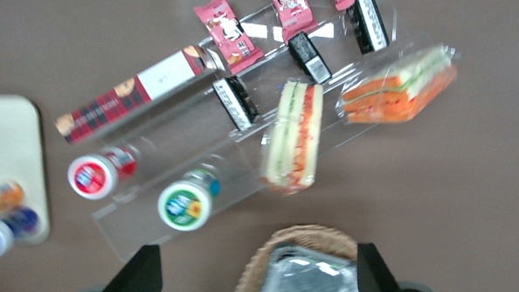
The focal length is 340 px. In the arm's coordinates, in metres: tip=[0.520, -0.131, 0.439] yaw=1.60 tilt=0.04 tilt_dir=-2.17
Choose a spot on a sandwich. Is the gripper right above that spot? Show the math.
Sandwich: pixel (292, 140)
Where the gripper would land: (281, 161)
Error right in the picture ≈ 0.013 m
Error up in the picture ≈ 0.020 m
Picture right, in the arm's axes = (cos(yaw), sin(yaw)) = (cos(1.60), sin(1.60)) = (-0.029, 1.000)
Picture up, in the arm's axes = (-sin(yaw), cos(yaw)) = (-1.000, -0.029)
Move = error right * picture right + error up * picture up = 0.013 * (-0.029, 1.000) + 0.020 * (-1.000, -0.029) = (-0.020, 0.012) m
New position = tip + move = (0.520, -0.131) + (-0.020, 0.012) = (0.500, -0.119) m
Distance to move = sqrt((-0.020)^2 + 0.012^2) = 0.023 m
Lined up (within 0.02 m)? 0.023 >= 0.02, so no
